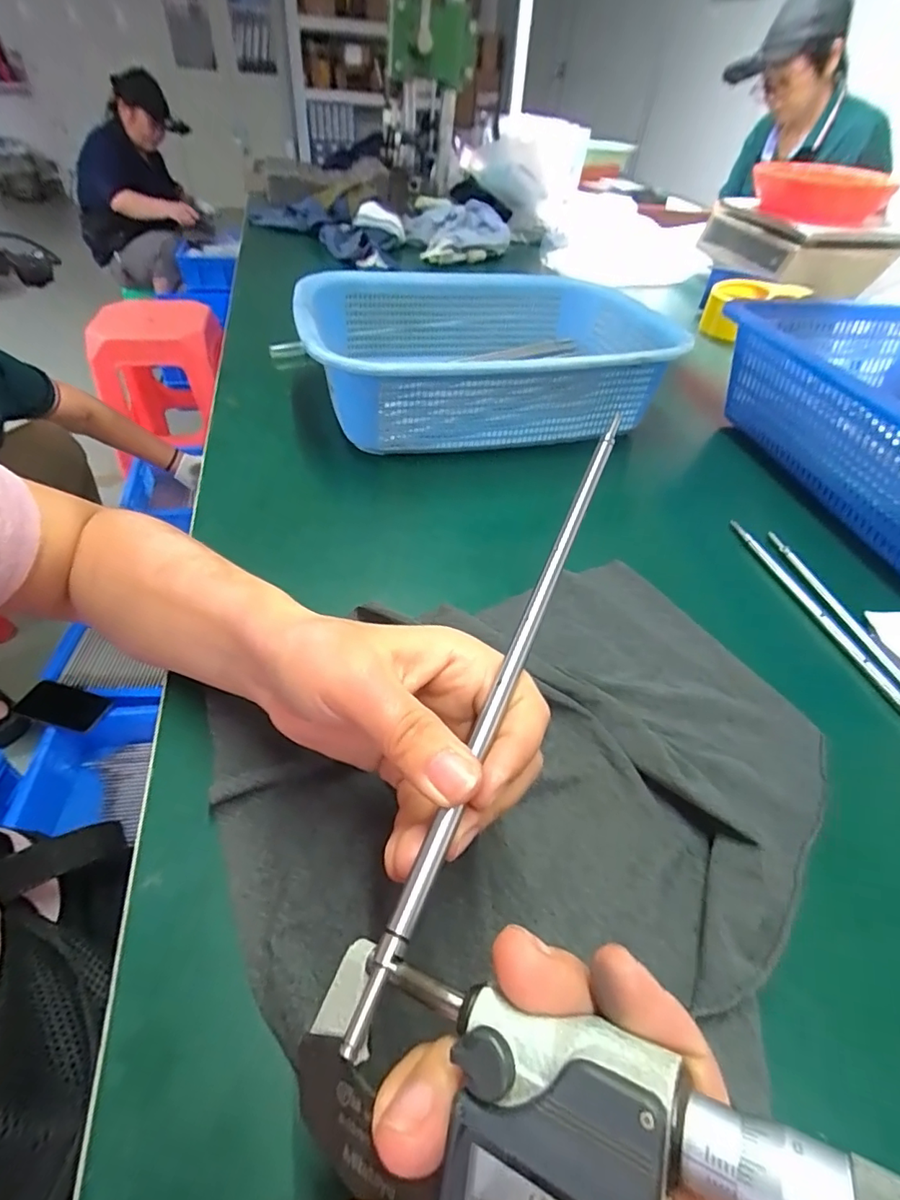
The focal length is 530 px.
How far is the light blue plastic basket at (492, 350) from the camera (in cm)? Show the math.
Edges: (302, 345), (693, 345)
Actual size ≈ 38.5 cm
Size in the image = 693 - 302 = 391 px
Depth = focal length · actual size / size in the image = 530 · 38.5 / 391 = 52.2 cm
